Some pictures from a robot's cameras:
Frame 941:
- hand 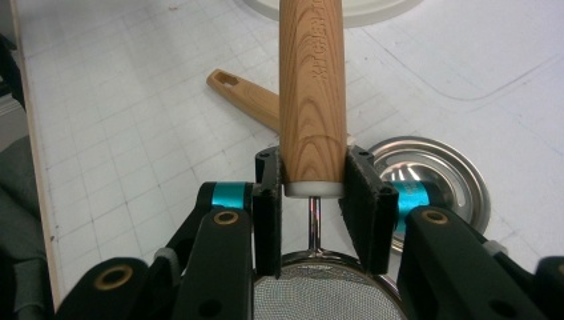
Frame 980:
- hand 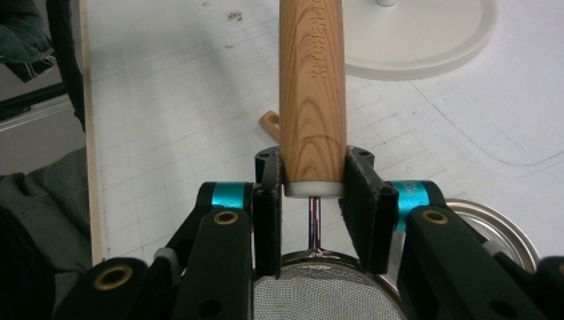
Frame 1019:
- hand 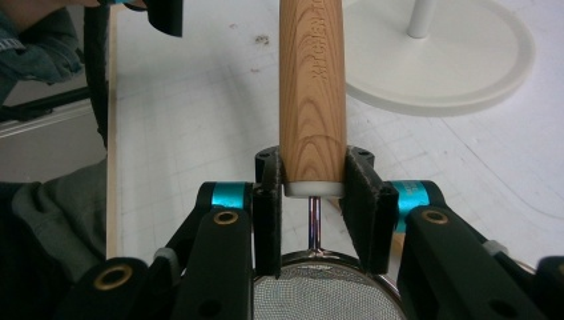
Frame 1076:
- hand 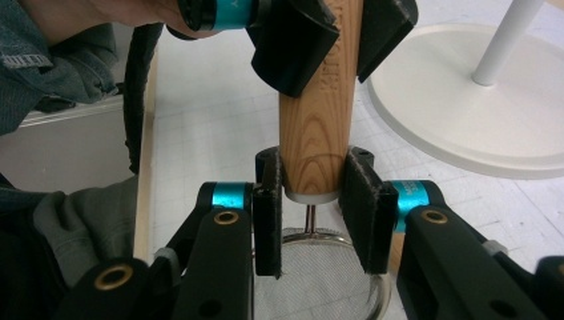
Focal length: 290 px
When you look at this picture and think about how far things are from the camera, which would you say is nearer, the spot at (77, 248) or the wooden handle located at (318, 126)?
Should be the wooden handle located at (318, 126).
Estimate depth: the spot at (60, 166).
Roughly 110.1 centimeters.
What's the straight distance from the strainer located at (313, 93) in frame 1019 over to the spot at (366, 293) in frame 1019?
About 7.1 centimeters, straight-line.
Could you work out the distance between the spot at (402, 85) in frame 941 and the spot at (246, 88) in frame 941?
I get 11.2 centimeters.
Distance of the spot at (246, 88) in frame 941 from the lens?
About 20.2 centimeters from the camera.
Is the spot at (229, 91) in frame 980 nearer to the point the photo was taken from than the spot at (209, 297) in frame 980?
Nope.
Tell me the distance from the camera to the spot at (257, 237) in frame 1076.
7.9 centimeters or so.
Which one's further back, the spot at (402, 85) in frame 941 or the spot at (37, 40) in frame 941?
The spot at (37, 40) in frame 941 is farther.
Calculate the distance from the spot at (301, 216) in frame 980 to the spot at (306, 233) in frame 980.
They're about 1.2 centimeters apart.
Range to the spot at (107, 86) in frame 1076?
Depth: 22.1 centimeters.
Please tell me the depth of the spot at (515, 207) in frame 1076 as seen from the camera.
About 20.2 centimeters.
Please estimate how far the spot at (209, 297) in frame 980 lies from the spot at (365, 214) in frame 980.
About 5.0 centimeters apart.
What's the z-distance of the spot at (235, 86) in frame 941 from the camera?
Approximately 20.4 centimeters.
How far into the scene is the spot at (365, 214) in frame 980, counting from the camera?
Roughly 8.1 centimeters from the viewpoint.
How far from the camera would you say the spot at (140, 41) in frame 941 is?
It's roughly 26.5 centimeters from the lens.
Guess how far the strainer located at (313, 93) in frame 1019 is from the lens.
Looks like 10.1 centimeters.
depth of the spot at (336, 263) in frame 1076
It's 18.7 centimeters away.
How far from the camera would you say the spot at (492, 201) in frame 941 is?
I'd say 16.3 centimeters.
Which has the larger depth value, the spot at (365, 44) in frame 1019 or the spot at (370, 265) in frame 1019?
I think the spot at (365, 44) in frame 1019.
